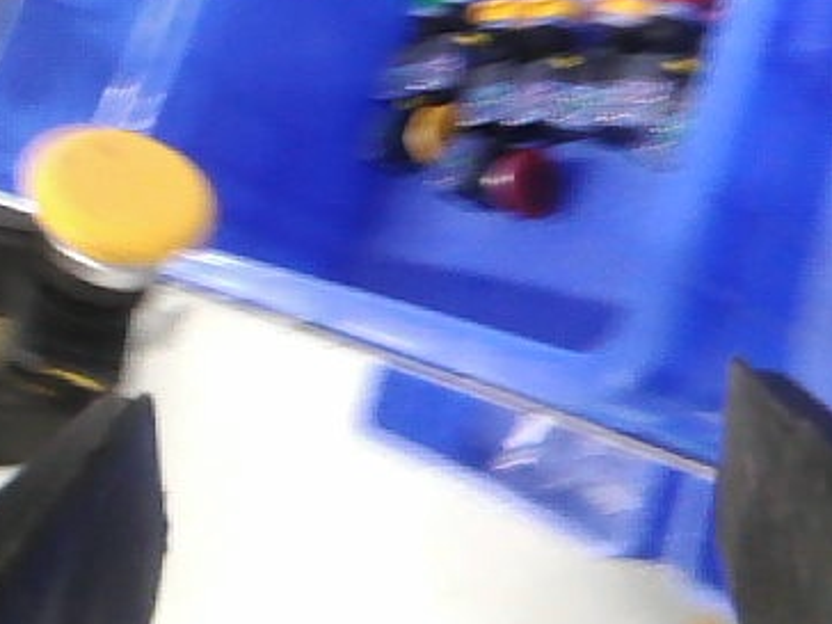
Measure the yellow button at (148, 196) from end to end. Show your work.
Physical size ~ 3.8 cm
Edges: (28, 196), (213, 196)
Apparent size = 213 - 28 = 185 px
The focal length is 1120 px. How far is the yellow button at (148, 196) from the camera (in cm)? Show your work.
Depth = focal length * physical size / apparent size = 1120 * 3.8 / 185 = 23.0 cm
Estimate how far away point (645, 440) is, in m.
0.298
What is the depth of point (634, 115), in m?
0.530
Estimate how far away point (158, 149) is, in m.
0.248
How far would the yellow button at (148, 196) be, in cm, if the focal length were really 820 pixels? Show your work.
Depth = focal length * physical size / apparent size = 820 * 3.8 / 185 = 16.8 cm
